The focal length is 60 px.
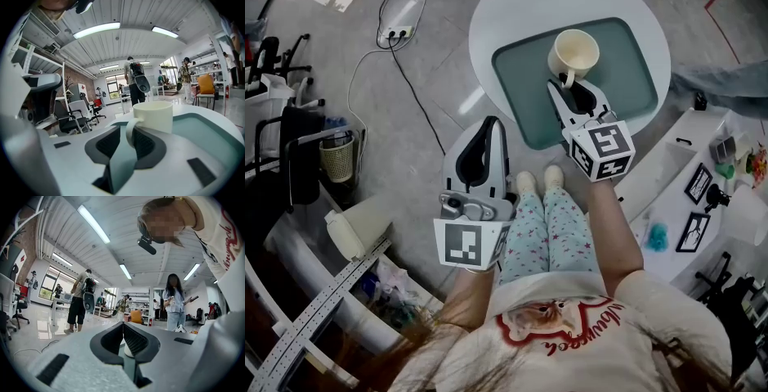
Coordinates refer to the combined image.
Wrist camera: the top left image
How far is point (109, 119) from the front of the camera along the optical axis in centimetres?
192.2

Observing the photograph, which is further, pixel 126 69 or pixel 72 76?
pixel 72 76

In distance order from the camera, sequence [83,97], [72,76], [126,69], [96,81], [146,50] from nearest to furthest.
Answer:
[126,69] → [83,97] → [72,76] → [146,50] → [96,81]

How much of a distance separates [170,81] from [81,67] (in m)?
6.76

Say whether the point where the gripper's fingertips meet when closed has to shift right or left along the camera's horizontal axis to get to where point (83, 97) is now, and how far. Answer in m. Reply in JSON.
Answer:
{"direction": "left", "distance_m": 1.501}

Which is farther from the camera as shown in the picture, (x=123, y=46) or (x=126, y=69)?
(x=123, y=46)

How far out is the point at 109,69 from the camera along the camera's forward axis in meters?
4.32

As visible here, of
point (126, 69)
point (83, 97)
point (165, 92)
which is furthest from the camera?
point (165, 92)

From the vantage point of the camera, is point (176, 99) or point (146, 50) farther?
point (146, 50)

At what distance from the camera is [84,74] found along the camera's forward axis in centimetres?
325.8

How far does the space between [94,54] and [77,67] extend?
106.9 centimetres

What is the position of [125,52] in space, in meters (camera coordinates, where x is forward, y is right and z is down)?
(2.533, 0.019, -2.369)

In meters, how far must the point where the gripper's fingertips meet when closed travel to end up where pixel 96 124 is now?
2.04

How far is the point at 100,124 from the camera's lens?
1.68 meters

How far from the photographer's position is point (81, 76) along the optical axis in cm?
294.5

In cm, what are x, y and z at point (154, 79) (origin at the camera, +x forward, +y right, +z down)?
(461.2, 264.7, -163.4)

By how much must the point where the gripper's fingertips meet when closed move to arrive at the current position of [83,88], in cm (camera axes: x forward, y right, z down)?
(201.2, -171.2, -45.0)

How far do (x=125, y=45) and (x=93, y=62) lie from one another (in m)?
1.95

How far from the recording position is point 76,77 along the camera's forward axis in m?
2.40

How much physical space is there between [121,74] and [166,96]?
3781 millimetres

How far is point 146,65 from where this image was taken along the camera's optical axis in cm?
445.7

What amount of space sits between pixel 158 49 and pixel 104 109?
4.79 m

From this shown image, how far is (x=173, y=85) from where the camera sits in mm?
3900

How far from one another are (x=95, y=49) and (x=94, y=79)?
9.684 feet

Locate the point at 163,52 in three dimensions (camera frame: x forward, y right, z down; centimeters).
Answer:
(265.1, 241.2, -284.0)

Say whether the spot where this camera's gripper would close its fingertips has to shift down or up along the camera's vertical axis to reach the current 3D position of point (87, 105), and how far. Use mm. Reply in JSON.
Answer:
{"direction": "down", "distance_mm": 242}

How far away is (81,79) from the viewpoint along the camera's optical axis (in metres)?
2.95
